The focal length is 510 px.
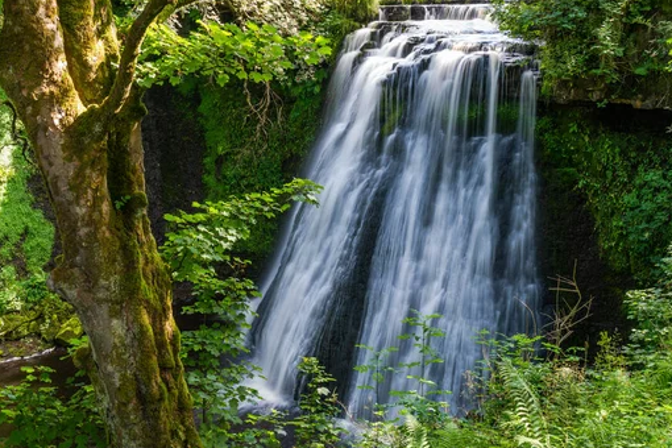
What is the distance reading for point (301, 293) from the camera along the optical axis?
9608 mm

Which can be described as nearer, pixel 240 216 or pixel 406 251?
pixel 240 216

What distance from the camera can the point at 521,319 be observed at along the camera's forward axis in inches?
302

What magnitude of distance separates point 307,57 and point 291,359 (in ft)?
21.4

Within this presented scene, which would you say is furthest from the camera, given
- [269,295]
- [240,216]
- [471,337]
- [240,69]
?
[269,295]

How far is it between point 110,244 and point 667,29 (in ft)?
24.6

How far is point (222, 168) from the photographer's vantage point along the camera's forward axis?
12.9 m

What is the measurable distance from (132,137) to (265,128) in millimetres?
8847

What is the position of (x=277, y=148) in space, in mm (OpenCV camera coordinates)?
(-1401, -1819, 12305)

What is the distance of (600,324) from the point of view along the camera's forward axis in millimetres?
7420

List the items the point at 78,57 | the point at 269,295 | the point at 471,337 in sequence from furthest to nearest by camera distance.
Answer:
1. the point at 269,295
2. the point at 471,337
3. the point at 78,57

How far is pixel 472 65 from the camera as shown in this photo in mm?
8951

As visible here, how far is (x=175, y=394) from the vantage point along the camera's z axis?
3208mm

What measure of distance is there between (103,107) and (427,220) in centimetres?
677

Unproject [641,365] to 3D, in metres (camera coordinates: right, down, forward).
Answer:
(3.04, 1.41, 4.98)

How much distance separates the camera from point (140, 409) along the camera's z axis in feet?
9.85

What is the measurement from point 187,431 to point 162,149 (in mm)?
10794

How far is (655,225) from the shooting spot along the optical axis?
7.08 m

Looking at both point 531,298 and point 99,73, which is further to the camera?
point 531,298

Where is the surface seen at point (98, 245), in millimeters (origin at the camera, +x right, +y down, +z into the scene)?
(-1312, 120, 2863)

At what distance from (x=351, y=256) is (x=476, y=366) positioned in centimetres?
307

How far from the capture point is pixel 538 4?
8052 mm

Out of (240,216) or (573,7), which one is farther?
(573,7)
